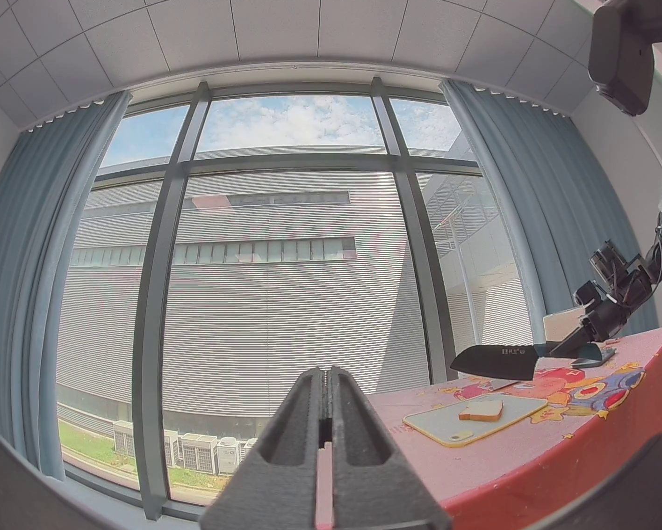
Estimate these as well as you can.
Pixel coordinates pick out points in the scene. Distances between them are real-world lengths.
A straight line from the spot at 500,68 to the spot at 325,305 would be 2459 mm long.
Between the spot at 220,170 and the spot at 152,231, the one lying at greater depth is the spot at 220,170.
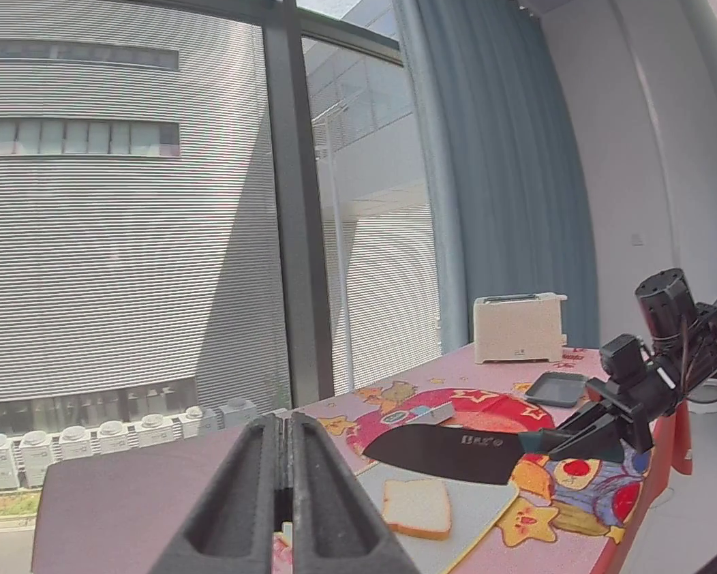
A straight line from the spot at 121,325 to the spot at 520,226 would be 1735 mm long.
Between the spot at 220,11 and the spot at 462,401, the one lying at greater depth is the spot at 220,11.
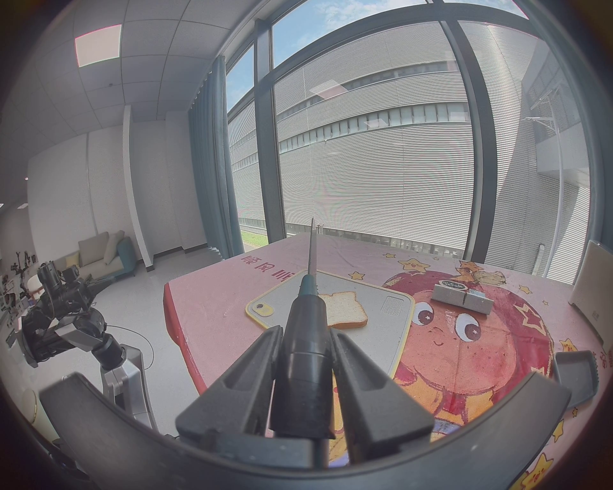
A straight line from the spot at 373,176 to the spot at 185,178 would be 3152 mm long.
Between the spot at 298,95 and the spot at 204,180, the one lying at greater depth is the spot at 204,180.
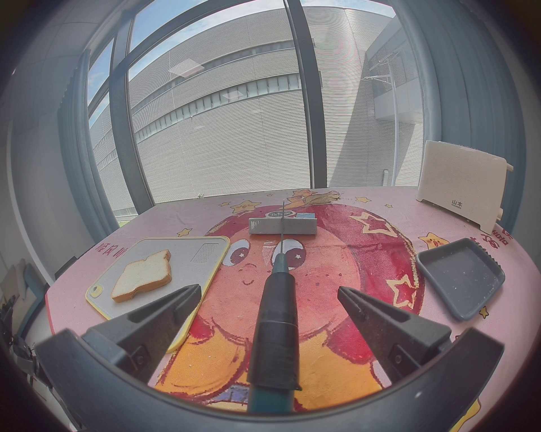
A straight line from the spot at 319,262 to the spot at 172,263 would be 216 mm long.
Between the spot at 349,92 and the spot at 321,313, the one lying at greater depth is the spot at 349,92.
